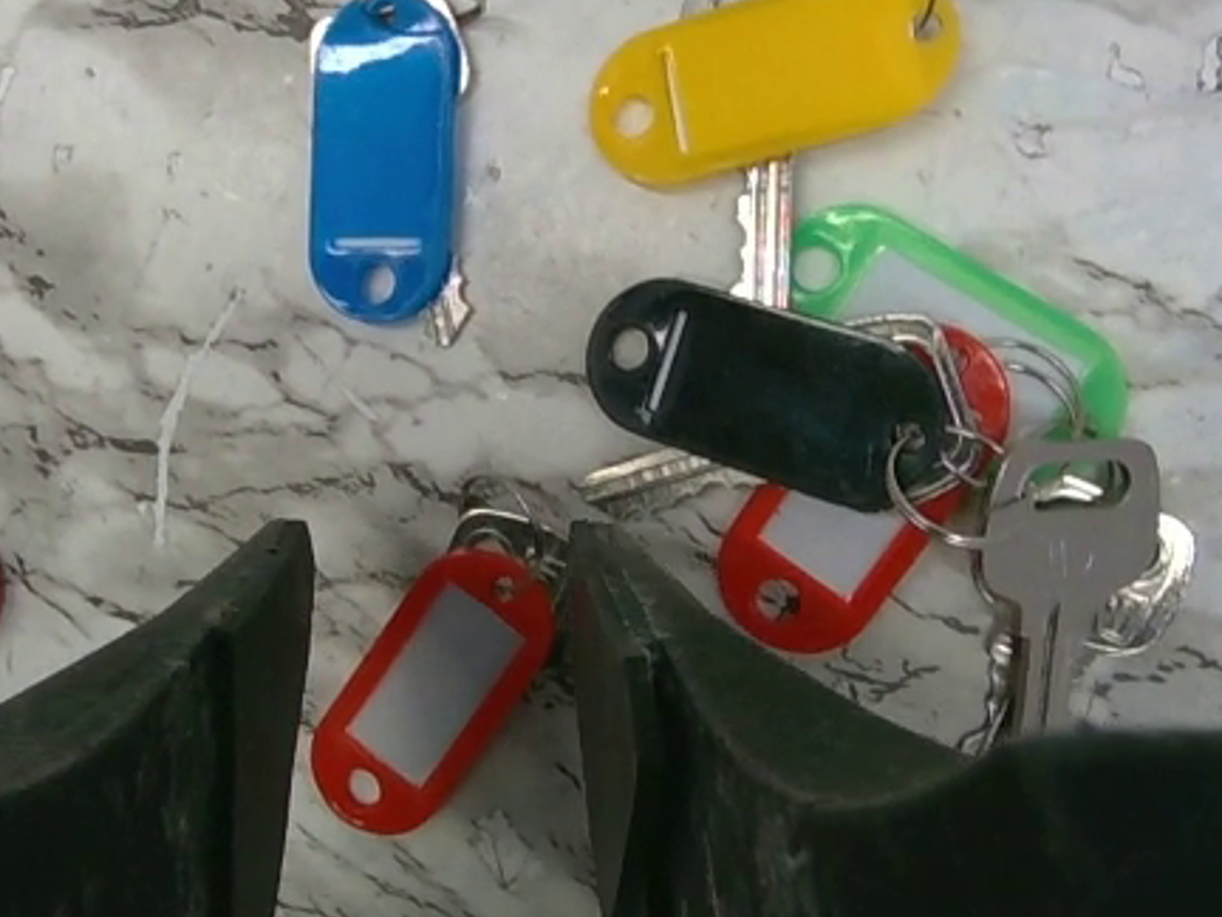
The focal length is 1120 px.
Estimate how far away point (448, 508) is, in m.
0.166
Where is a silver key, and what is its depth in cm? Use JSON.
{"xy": [1059, 556], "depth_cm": 13.6}
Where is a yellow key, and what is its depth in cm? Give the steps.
Pixel: (818, 60)
Edges: (596, 134), (956, 14)
Apparent size = √((956 - 596)² + (134 - 14)²) = 379 px
True size ≈ 4.9 cm
Depth = focal length · true size / apparent size = 1120 · 4.9 / 379 = 14.5 cm
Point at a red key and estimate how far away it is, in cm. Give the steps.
Pixel: (468, 638)
Edges: (373, 648), (494, 731)
Apparent size = √((494 - 373)² + (731 - 648)²) = 147 px
True size ≈ 2.2 cm
Depth = focal length · true size / apparent size = 1120 · 2.2 / 147 = 16.8 cm
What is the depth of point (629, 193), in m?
0.158
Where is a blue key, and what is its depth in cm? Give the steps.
Pixel: (391, 52)
Edges: (315, 152), (456, 156)
Apparent size = √((456 - 315)² + (156 - 152)²) = 141 px
True size ≈ 2.2 cm
Depth = focal length · true size / apparent size = 1120 · 2.2 / 141 = 17.5 cm
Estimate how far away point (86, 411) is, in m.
0.182
